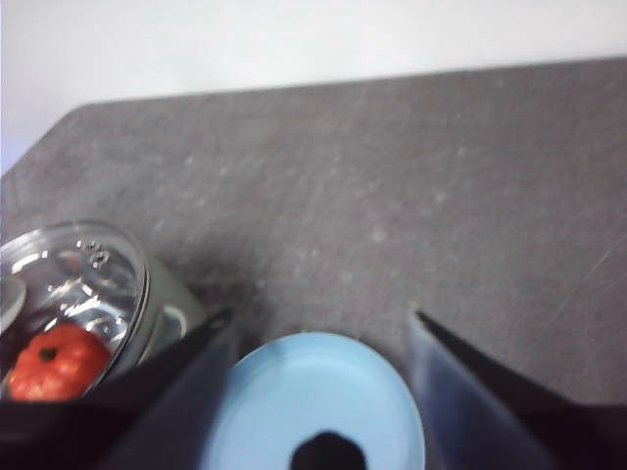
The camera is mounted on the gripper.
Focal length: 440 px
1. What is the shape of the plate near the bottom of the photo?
Round, like a circle
2. Measure the straight-line distance from the spot at (537, 406) to the pumpkin near (59, 362). A rough figure will do. Answer in a sentence.
They're about 40 cm apart.
3. Estimate the distance from the camera to the spot at (537, 406). A rough figure will do. Tell me briefly.
About 8 cm.
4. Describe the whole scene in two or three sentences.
A dark grey surface fills most of the view, with a pale wall behind it. On the left is a pot-like container with a clear lid and a red, pumpkin-like item, and near the bottom is a light blue plate with something black in front of it or on it. Blurry dark gripper fingers show at the lower edge.
5. The pumpkin near (59, 362) — depth? A rough figure will do. Tell me briefly.
Somewhere near 37 cm.
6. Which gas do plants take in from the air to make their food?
Carbon dioxide
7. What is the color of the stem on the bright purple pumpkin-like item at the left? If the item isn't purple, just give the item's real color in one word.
Red
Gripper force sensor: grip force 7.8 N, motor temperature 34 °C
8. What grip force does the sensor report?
7.8 N
